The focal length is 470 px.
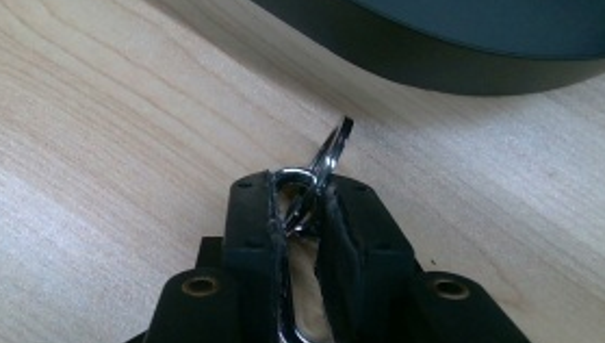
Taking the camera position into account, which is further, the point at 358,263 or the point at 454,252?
the point at 454,252

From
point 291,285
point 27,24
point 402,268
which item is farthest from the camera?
point 27,24

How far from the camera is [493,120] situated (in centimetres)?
12.8

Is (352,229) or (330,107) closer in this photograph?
(352,229)

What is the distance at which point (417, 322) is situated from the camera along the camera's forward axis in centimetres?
6.9

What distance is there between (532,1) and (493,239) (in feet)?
0.207

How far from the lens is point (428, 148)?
12.6 cm

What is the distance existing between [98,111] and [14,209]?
0.110ft

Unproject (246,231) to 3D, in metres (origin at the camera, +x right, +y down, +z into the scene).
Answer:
(-0.010, 0.010, 0.078)

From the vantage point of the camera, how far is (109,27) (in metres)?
0.122

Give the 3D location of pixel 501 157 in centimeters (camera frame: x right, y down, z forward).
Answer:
(5.1, -0.3, 12.7)

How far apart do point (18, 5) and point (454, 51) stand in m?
0.110

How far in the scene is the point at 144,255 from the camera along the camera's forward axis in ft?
0.384

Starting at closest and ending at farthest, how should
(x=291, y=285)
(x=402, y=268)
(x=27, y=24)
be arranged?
(x=402, y=268) < (x=291, y=285) < (x=27, y=24)

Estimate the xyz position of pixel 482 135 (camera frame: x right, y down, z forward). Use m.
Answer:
(0.046, -0.009, 0.127)

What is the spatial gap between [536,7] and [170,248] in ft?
0.373

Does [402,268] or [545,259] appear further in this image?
[545,259]

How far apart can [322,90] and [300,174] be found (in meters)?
0.026

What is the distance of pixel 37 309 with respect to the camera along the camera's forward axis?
0.114 meters

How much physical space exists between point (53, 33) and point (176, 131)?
4.2 cm

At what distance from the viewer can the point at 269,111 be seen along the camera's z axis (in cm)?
12.3

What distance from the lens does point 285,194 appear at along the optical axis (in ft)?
0.363

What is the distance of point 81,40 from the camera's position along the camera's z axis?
4.78 inches
